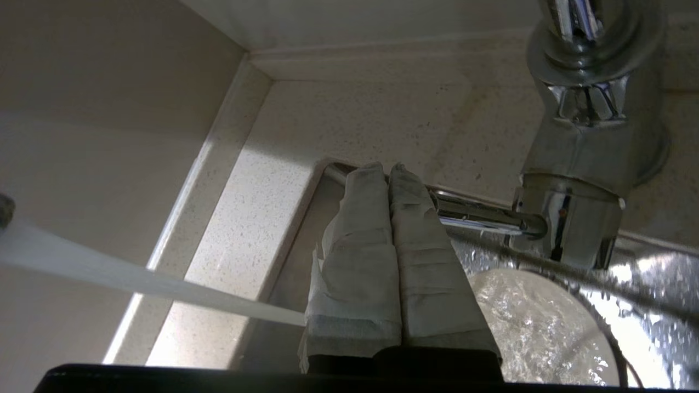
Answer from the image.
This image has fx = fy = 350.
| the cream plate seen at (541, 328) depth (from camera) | 0.37 m |
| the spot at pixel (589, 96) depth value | 0.13 m |
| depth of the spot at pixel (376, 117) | 0.32 m |
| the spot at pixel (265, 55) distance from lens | 0.41 m |
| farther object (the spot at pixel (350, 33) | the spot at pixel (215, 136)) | the spot at pixel (215, 136) |
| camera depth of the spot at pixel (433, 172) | 0.27 m |
